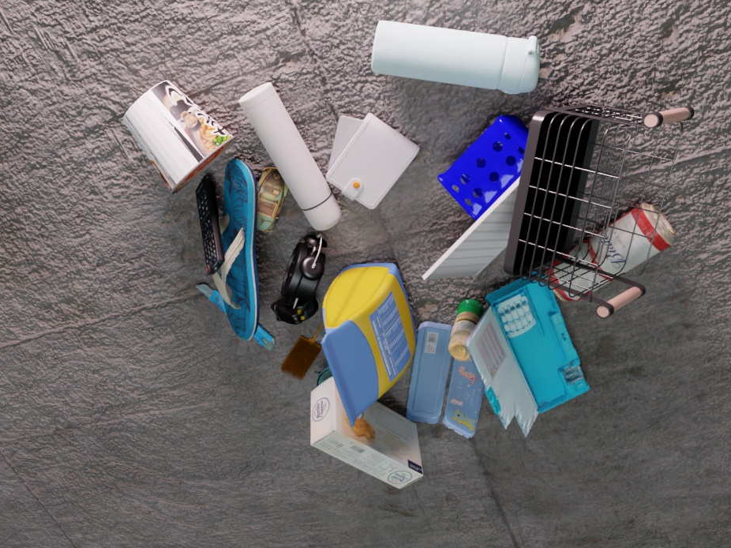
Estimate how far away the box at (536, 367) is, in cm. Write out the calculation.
Edge pixels: (499, 288), (549, 410)
Real span ≈ 20.0 cm
Span in pixels = √((549 − 499)² + (410 − 288)²) = 132 px
Focal length ≈ 720 px
Depth = focal length × real span / span in pixels = 720 × 20.0 / 132 = 109.1 cm
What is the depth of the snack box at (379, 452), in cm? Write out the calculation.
Edge pixels: (310, 404), (422, 467)
Real span ≈ 21.0 cm
Span in pixels = √((422 − 310)² + (467 − 404)²) = 129 px
Depth = focal length × real span / span in pixels = 720 × 21.0 / 129 = 117.2 cm
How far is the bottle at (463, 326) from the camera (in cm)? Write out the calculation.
Edge pixels: (473, 299), (456, 360)
Real span ≈ 9.5 cm
Span in pixels = √((473 − 456)² + (360 − 299)²) = 63 px
Depth = focal length × real span / span in pixels = 720 × 9.5 / 63 = 108.6 cm
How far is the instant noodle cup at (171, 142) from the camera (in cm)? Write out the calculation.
Edge pixels: (144, 92), (205, 167)
Real span ≈ 13.7 cm
Span in pixels = √((205 − 144)² + (167 − 92)²) = 97 px
Depth = focal length × real span / span in pixels = 720 × 13.7 / 97 = 101.7 cm
